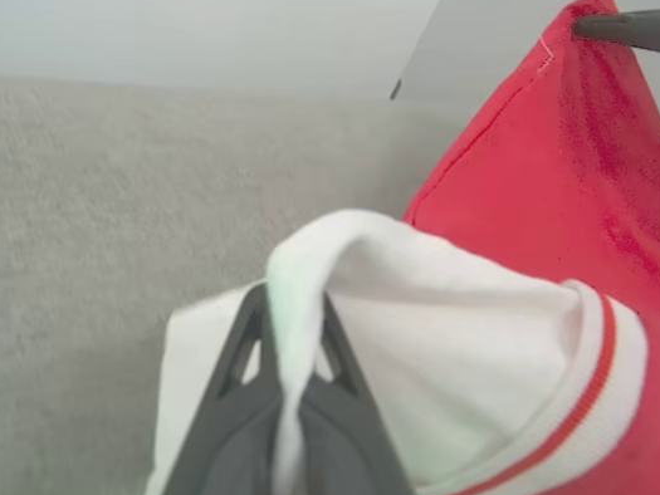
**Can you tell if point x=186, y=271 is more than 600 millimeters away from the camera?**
No.

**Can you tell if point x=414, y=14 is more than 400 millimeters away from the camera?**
Yes.

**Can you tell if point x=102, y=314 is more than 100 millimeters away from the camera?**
Yes.

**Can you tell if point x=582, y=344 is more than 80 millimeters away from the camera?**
Yes.

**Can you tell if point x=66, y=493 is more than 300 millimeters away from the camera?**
No.

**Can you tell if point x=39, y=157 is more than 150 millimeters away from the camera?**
Yes.

